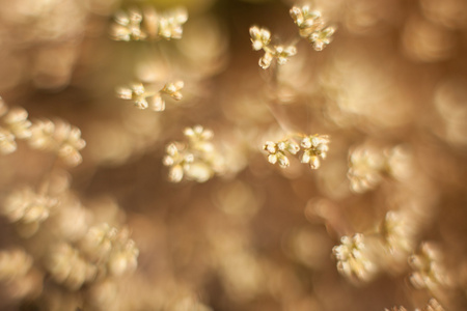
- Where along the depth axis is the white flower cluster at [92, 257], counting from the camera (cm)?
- 11 centimetres
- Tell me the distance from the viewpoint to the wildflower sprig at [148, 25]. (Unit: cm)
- 11 centimetres
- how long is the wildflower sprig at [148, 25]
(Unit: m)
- 0.02 metres
